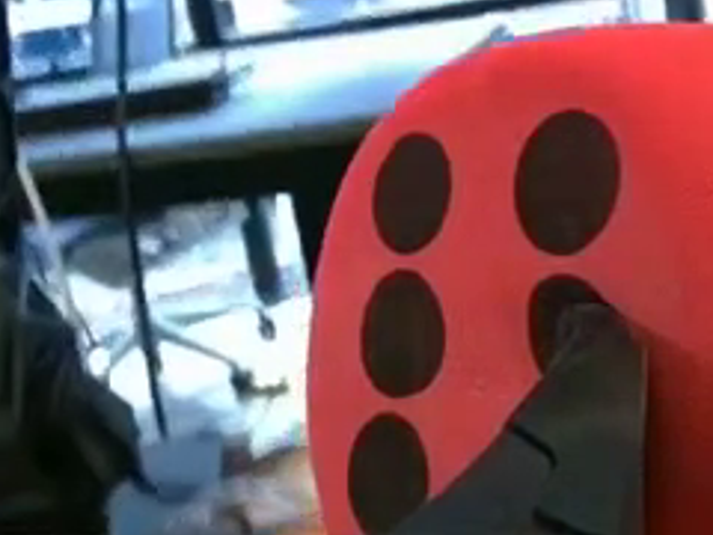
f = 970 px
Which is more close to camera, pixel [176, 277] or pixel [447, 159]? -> pixel [447, 159]
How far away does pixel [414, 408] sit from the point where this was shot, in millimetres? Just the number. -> 124
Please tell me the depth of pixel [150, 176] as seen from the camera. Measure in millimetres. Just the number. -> 808
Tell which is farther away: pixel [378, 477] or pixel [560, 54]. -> pixel [378, 477]
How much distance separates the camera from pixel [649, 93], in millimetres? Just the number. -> 97
